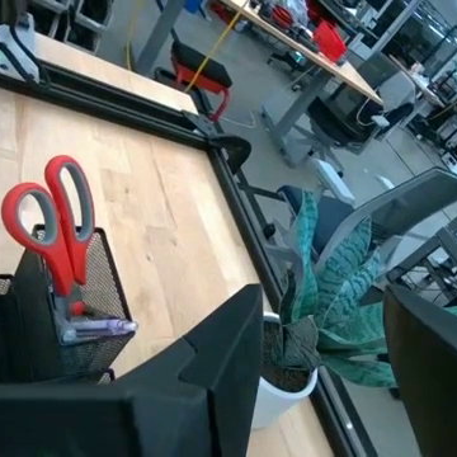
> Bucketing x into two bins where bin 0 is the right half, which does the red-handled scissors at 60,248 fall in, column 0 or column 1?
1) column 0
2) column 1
2)
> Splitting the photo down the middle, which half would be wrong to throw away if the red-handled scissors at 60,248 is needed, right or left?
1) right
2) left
2)
